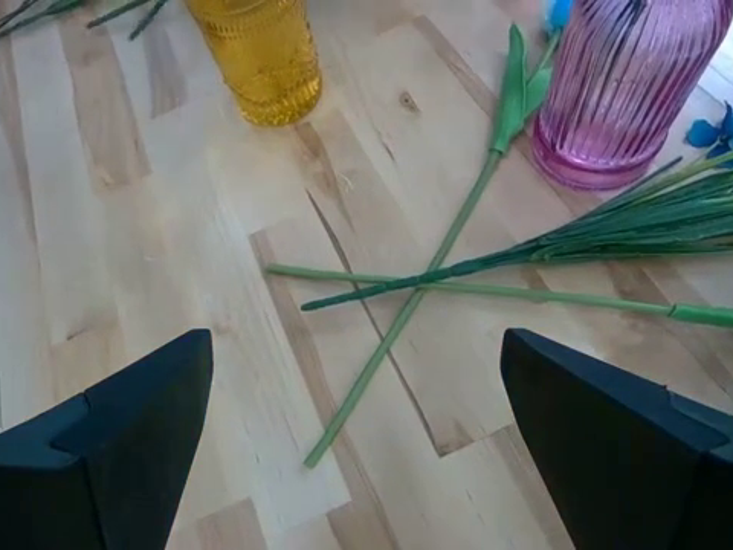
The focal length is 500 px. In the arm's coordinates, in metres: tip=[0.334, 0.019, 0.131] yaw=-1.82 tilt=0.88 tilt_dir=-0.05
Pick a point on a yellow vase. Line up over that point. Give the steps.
Yellow vase: at (255, 29)
Where the gripper would land: (415, 450)
Error right in the picture ≈ -0.062 m
Error up in the picture ≈ 0.208 m
Picture right, in the arm's axes = (cos(yaw), sin(yaw)) = (cos(-1.82), sin(-1.82)) = (-0.247, -0.969)
Picture up, in the arm's axes = (-sin(yaw), cos(yaw)) = (0.969, -0.247)
Move = error right × picture right + error up × picture up = -0.062 × (-0.247, -0.969) + 0.208 × (0.969, -0.247) = (0.217, 0.009) m
Target = tip + move = (0.334, 0.019) + (0.217, 0.009) = (0.551, 0.028) m
Distance to move = √(0.217² + 0.009²) = 0.217 m
Lined up to begin with (within 0.02 m)? 0.217 ≥ 0.02, so no
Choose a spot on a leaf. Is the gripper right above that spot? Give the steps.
Leaf: at (510, 116)
Where the gripper would land: (415, 450)
Error right in the picture ≈ 0.071 m
Error up in the picture ≈ 0.179 m
Picture right, in the arm's axes = (cos(yaw), sin(yaw)) = (cos(-1.82), sin(-1.82)) = (-0.247, -0.969)
Picture up, in the arm's axes = (-sin(yaw), cos(yaw)) = (0.969, -0.247)
Move = error right × picture right + error up × picture up = 0.071 × (-0.247, -0.969) + 0.179 × (0.969, -0.247) = (0.156, -0.113) m
Target = tip + move = (0.334, 0.019) + (0.156, -0.113) = (0.490, -0.094) m
Distance to move = √(0.156² + (-0.113)²) = 0.193 m
Lined up (within 0.02 m)? 0.193 ≥ 0.02, so no
